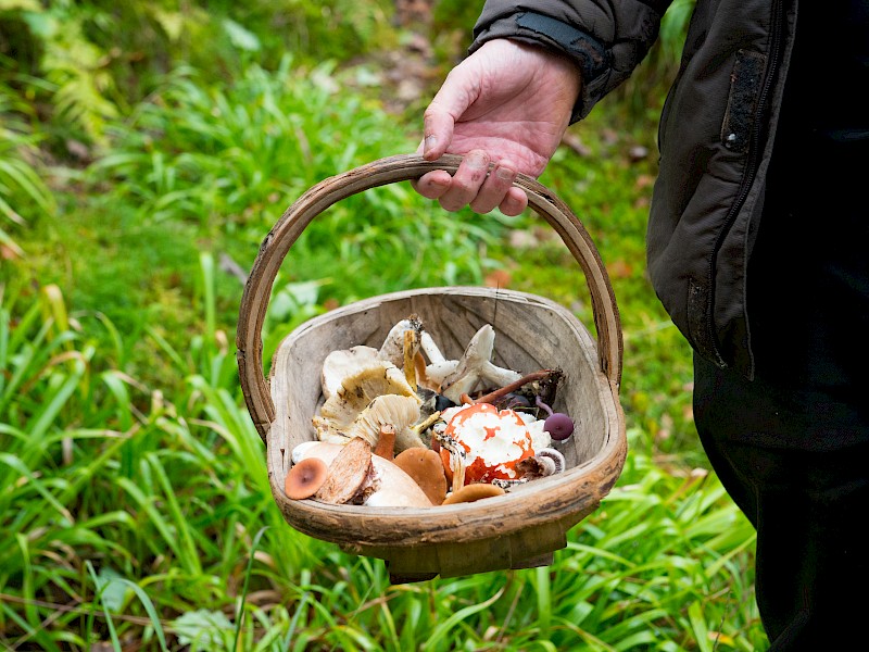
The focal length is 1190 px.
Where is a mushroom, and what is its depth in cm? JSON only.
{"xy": [376, 481], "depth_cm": 90.1}
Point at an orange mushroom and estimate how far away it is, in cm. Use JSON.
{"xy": [425, 472], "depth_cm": 92.5}
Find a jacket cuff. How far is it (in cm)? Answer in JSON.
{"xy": [556, 42], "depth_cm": 99.5}
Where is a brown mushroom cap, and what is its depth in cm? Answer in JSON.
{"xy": [347, 473], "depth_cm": 88.8}
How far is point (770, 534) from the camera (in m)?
0.979
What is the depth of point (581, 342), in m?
1.031
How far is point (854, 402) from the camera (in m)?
0.909
